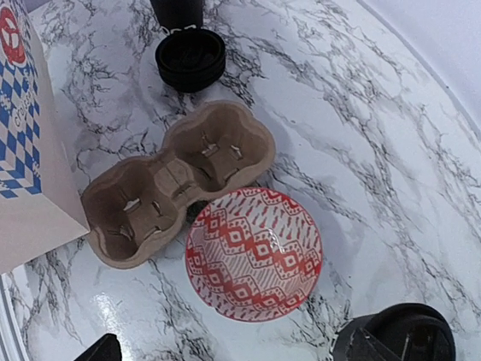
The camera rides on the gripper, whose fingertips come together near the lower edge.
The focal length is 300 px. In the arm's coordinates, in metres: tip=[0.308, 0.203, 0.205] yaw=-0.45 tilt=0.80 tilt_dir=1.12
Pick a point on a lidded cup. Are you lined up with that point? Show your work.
Lidded cup: pixel (401, 342)
Going straight down, the gripper lands at: (235, 322)
Gap right in the picture: about 0.110 m
Gap up in the picture: about -0.018 m
Picture right, in the arm's axes = (cos(yaw), sin(yaw)) = (cos(-0.45), sin(-0.45)) = (0.900, -0.435)
Picture up, in the arm's axes = (-sin(yaw), cos(yaw)) = (0.435, 0.900)
Move = gap right * picture right + gap up * picture up = 0.110 * (0.900, -0.435) + (-0.018) * (0.435, 0.900) = (0.091, -0.064) m
Target = tip + move = (0.308, 0.203) + (0.091, -0.064) = (0.399, 0.139) m
Length of the move = sqrt(0.091^2 + (-0.064)^2) = 0.111 m
Lined up (within 0.02 m)? 0.111 >= 0.02, so no
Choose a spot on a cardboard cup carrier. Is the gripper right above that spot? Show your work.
Cardboard cup carrier: pixel (179, 180)
Going straight down, the gripper lands at: (235, 322)
Gap right in the picture: about -0.053 m
Gap up in the picture: about 0.137 m
Picture right, in the arm's axes = (cos(yaw), sin(yaw)) = (cos(-0.45), sin(-0.45)) = (0.900, -0.435)
Picture up, in the arm's axes = (-sin(yaw), cos(yaw)) = (0.435, 0.900)
Move = gap right * picture right + gap up * picture up = -0.053 * (0.900, -0.435) + 0.137 * (0.435, 0.900) = (0.012, 0.146) m
Target = tip + move = (0.308, 0.203) + (0.012, 0.146) = (0.320, 0.349) m
Length of the move = sqrt(0.012^2 + 0.146^2) = 0.146 m
Lined up (within 0.02 m)? 0.146 >= 0.02, so no
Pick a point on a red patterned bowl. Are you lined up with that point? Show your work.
Red patterned bowl: pixel (252, 254)
Going straight down, the gripper lands at: (235, 322)
Gap right in the picture: about 0.018 m
Gap up in the picture: about 0.068 m
Picture right, in the arm's axes = (cos(yaw), sin(yaw)) = (cos(-0.45), sin(-0.45)) = (0.900, -0.435)
Picture up, in the arm's axes = (-sin(yaw), cos(yaw)) = (0.435, 0.900)
Move = gap right * picture right + gap up * picture up = 0.018 * (0.900, -0.435) + 0.068 * (0.435, 0.900) = (0.046, 0.053) m
Target = tip + move = (0.308, 0.203) + (0.046, 0.053) = (0.354, 0.256) m
Length of the move = sqrt(0.046^2 + 0.053^2) = 0.070 m
Lined up (within 0.02 m)? 0.070 >= 0.02, so no
